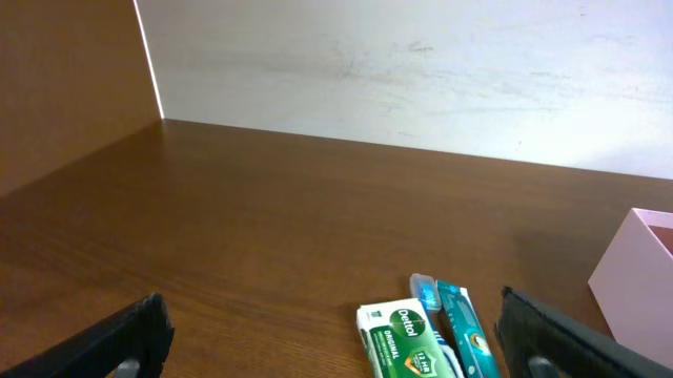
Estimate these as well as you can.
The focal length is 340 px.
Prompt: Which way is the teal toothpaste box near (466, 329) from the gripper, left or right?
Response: That's right.

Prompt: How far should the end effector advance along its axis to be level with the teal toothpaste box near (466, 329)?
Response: About 4.9in.

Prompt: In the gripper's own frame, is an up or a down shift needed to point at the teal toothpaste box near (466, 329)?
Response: It's down.

